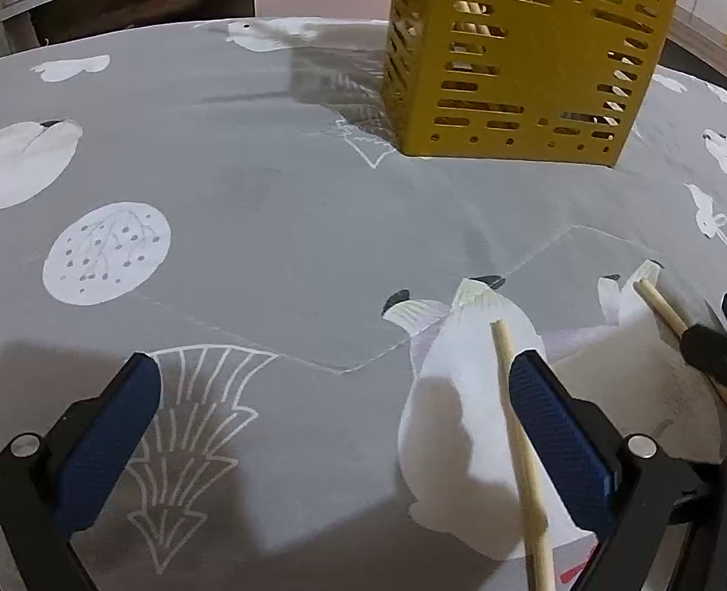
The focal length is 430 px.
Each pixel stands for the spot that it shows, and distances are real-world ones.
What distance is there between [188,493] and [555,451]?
0.103 meters

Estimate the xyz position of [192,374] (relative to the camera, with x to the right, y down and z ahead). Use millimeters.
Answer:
(-57, 28, 136)

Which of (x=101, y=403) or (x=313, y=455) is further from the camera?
(x=313, y=455)

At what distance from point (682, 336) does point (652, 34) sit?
16.3 centimetres

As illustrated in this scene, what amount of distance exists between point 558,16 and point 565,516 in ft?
0.697

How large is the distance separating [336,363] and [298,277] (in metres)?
0.040

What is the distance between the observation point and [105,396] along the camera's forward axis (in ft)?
0.276

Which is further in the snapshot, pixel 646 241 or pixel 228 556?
pixel 646 241

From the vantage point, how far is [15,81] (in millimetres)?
237

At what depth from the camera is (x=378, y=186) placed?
0.200 m

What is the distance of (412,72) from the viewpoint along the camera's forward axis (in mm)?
188

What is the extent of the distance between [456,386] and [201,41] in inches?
12.23

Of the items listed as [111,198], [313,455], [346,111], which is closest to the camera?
[313,455]

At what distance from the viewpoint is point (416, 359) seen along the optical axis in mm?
151

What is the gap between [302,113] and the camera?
9.04 inches

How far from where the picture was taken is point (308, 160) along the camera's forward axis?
20.5 centimetres

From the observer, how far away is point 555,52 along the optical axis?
0.176m

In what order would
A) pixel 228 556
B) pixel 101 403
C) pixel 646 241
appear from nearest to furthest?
1. pixel 101 403
2. pixel 228 556
3. pixel 646 241

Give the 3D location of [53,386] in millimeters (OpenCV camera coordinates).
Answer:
(-110, 37, 123)

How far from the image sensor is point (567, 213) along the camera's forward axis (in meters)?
0.204

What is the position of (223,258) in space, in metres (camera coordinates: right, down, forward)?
(-0.056, -0.014, 0.166)

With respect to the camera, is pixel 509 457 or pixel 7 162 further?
pixel 7 162

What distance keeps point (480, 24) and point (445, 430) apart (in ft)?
0.563
